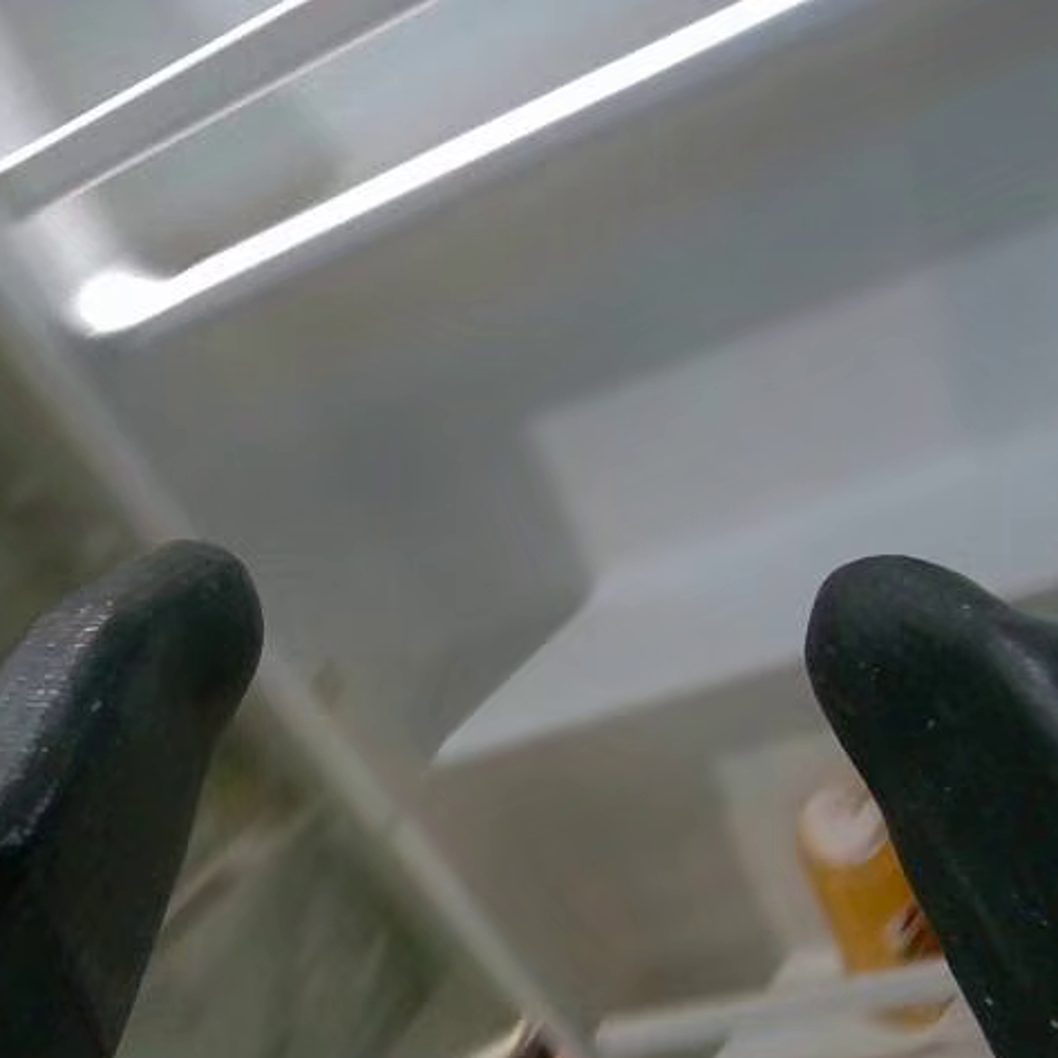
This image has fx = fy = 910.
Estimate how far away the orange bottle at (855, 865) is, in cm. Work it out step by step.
Actual size ≈ 9.8 cm
Opposite edges: (824, 788), (896, 966)
Apparent size = √((896 − 824)² + (966 − 788)²) = 192 px
Depth = focal length × actual size ÷ apparent size = 910 × 9.8 ÷ 192 = 46.4 cm
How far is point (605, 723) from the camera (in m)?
0.351
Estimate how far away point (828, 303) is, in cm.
31.8
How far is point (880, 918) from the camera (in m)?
0.450
